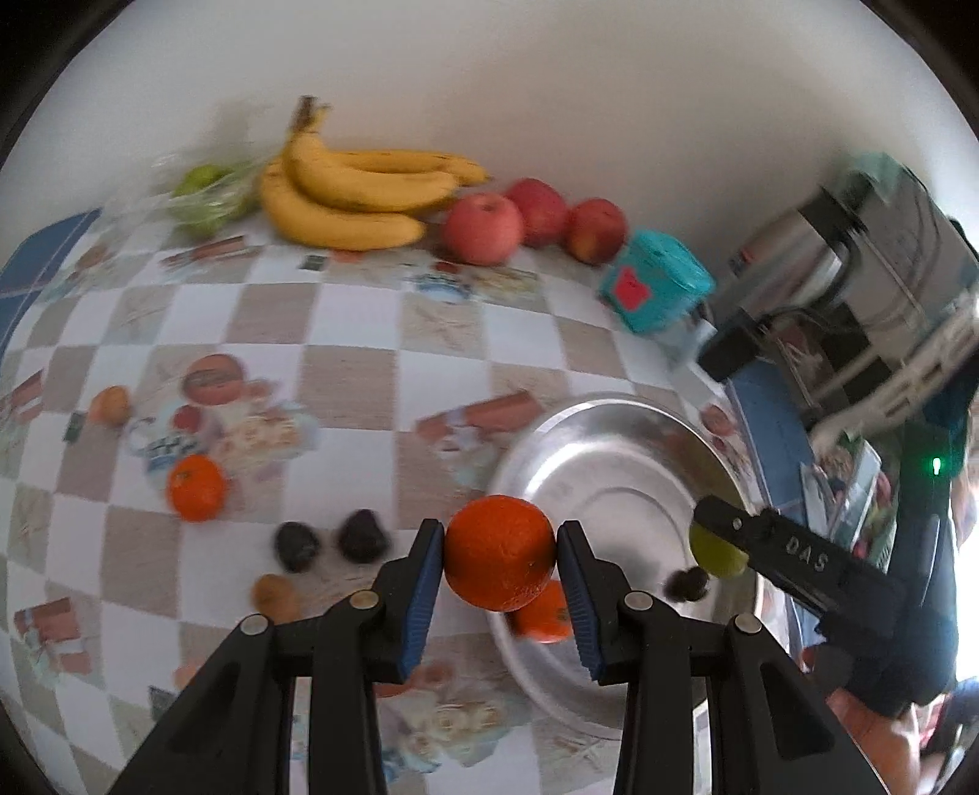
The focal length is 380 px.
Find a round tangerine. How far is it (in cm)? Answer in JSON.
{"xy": [501, 550], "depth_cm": 10.8}
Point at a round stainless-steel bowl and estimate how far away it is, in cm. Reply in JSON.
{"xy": [617, 465], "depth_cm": 27.3}
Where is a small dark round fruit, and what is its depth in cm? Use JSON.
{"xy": [297, 545], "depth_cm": 16.5}
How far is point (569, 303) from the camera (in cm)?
34.7
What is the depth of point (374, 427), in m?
0.227
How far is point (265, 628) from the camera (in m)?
0.063
